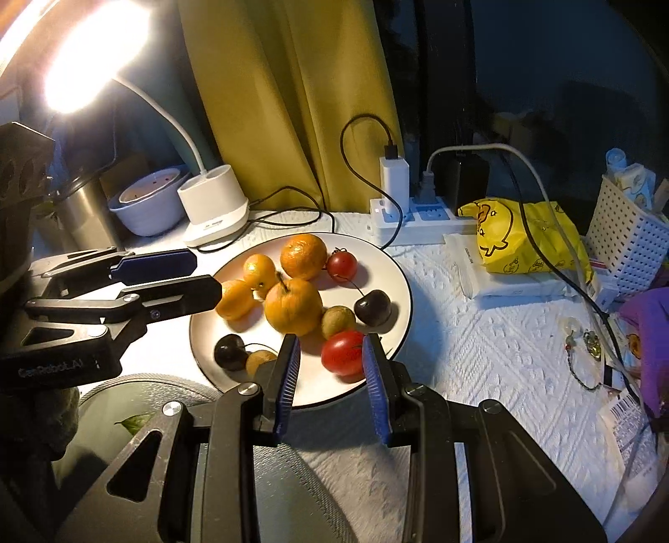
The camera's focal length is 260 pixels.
<question>Depth to the surface at (148, 121), please. Measure in mm. No need to be exact.</question>
<answer>339</answer>
<question>Is the surface at (146, 126) or is the surface at (437, 318) the farther one from the camera?</question>
<answer>surface at (146, 126)</answer>
<question>Which is closest to the camera between the surface at (366, 432) and the surface at (276, 222)?</question>
<answer>surface at (366, 432)</answer>
